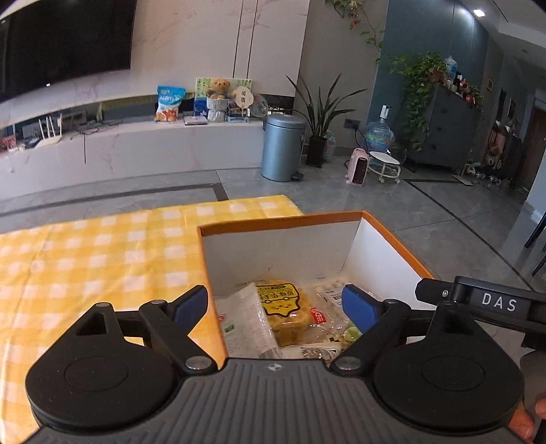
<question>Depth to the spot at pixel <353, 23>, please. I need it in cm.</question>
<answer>about 145.5 cm</answer>
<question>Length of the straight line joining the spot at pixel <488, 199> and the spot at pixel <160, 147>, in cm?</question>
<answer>about 321.6 cm</answer>
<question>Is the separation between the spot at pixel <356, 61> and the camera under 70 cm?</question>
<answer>no</answer>
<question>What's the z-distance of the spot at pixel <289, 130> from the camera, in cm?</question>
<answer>about 137.2 cm</answer>
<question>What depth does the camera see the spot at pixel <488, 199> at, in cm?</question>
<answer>about 211.8 cm</answer>
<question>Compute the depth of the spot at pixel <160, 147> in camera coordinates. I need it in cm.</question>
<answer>about 135.6 cm</answer>
